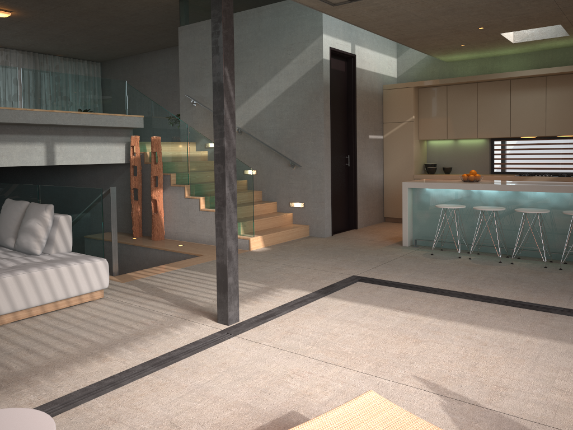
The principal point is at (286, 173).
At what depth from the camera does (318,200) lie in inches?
305

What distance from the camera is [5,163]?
664cm

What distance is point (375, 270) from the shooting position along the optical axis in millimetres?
5523

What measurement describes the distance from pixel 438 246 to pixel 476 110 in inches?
114

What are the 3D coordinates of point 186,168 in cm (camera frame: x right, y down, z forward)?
(-155, -8, 761)

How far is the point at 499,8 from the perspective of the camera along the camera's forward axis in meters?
5.69

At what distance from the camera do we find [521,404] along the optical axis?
8.57 feet

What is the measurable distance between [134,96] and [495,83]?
238 inches

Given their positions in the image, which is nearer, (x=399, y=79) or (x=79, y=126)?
(x=79, y=126)

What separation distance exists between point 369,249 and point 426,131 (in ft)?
10.5

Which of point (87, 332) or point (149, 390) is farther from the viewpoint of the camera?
point (87, 332)

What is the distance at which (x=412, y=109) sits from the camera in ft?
29.2

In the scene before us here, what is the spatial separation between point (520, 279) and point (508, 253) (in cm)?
126

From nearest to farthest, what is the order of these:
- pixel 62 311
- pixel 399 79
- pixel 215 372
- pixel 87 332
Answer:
pixel 215 372 < pixel 87 332 < pixel 62 311 < pixel 399 79

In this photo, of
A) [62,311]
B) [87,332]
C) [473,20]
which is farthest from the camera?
[473,20]

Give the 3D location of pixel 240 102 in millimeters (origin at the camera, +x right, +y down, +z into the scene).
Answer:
(-798, -1238, 8657)

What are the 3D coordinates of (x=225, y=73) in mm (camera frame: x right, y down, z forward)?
(-461, -762, 3755)

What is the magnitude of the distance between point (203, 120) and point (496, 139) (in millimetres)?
5310

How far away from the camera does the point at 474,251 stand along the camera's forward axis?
21.3 feet

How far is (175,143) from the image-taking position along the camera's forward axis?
304 inches

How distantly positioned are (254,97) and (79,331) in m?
5.42

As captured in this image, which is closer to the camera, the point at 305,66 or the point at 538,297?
the point at 538,297

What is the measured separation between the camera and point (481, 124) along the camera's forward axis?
8410mm
